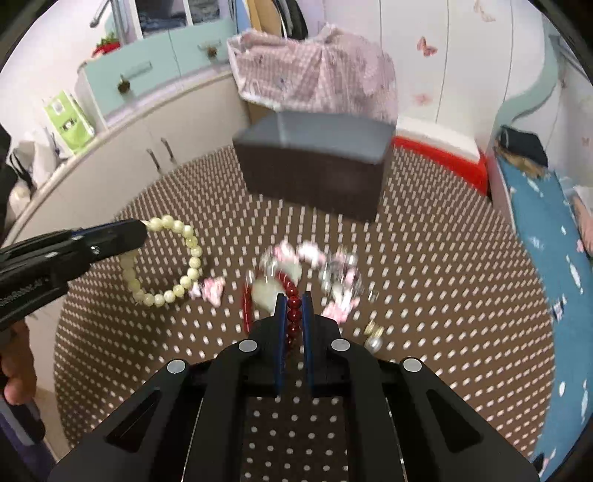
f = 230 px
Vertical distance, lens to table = 15.3 centimeters
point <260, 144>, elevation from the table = 6.6 centimeters
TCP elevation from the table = 3.0 centimeters
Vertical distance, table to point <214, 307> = 0.0 centimeters
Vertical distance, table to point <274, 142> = 6.9 centimeters
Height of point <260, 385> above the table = 7.7 centimeters
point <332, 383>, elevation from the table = 7.3 centimeters
